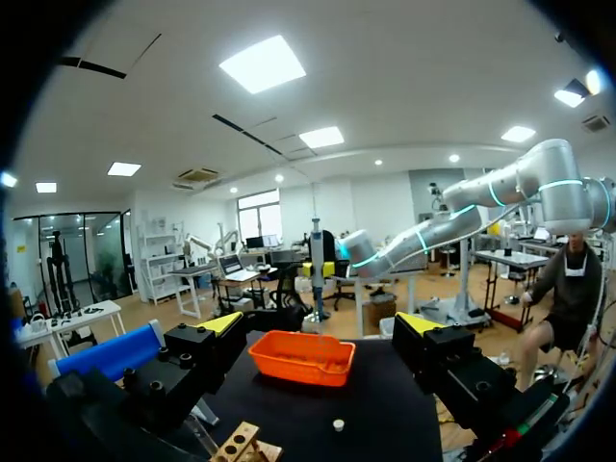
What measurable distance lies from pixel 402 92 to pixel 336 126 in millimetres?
1146

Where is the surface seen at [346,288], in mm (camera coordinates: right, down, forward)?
(542, 895, 3772)

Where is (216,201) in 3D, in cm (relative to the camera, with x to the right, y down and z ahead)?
(-320.2, -123.2, 576.5)

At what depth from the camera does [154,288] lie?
3.23 m

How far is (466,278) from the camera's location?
186.1 centimetres

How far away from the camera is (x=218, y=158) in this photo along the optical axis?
306.4 centimetres

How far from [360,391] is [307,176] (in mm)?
4942

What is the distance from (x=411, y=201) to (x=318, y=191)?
250.5 cm

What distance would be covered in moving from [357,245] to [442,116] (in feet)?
9.55

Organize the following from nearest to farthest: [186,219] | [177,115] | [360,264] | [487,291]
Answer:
[360,264] → [177,115] → [487,291] → [186,219]

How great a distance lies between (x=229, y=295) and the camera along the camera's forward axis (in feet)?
9.56

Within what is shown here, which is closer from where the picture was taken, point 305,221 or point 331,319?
point 331,319

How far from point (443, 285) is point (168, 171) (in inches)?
216.40

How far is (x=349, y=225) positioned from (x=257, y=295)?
125.87 inches

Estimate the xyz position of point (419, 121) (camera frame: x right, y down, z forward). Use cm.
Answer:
(152.0, -179.9, 242.8)

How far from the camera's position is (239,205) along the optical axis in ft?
20.10

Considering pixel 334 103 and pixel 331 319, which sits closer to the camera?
pixel 334 103

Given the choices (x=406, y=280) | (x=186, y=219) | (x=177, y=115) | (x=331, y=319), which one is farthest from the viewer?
(x=186, y=219)

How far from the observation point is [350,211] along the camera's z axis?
5191 millimetres

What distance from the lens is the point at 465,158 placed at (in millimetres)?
3661

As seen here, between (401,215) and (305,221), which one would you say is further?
(305,221)

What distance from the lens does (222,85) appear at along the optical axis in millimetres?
1345

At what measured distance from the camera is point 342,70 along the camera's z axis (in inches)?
56.06
